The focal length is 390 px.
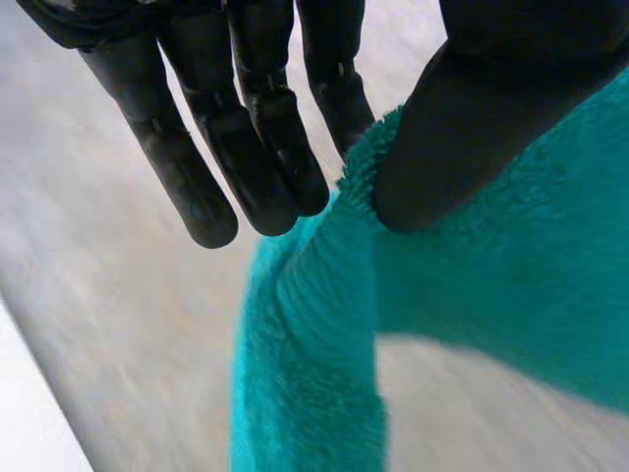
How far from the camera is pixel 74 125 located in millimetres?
758

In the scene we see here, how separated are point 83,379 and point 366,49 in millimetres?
761

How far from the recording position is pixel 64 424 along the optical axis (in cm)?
58.1

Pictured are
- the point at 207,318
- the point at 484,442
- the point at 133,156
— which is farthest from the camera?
the point at 133,156

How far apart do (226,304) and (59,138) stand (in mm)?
489

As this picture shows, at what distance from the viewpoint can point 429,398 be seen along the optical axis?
1.817 feet

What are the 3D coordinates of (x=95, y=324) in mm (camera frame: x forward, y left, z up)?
(635, 364, -140)

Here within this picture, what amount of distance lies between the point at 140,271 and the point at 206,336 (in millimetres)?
167

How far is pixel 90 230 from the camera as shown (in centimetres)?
68.7

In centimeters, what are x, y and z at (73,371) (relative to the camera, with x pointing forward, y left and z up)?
(61.6, 39.0, -21.3)

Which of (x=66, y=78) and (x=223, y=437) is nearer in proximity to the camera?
(x=223, y=437)

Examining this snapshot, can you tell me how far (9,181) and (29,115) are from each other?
146mm

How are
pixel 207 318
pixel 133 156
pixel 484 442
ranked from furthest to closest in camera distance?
pixel 133 156 → pixel 207 318 → pixel 484 442

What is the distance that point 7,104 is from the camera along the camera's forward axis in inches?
31.10

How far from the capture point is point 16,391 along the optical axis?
1.969 feet

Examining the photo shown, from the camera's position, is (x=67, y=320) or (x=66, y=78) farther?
(x=66, y=78)

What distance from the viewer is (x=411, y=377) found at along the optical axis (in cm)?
56.5

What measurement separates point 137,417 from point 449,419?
1.528 feet

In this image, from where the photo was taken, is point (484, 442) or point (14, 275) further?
point (14, 275)

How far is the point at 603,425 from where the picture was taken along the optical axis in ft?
1.72

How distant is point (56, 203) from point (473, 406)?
787 mm

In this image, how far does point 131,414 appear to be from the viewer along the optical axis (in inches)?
23.17

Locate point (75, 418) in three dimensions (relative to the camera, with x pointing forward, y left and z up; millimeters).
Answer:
(593, 373, -278)
